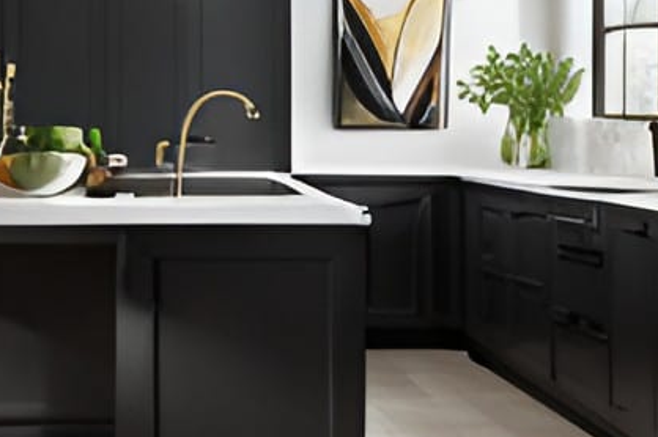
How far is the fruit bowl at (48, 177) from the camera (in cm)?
419.9
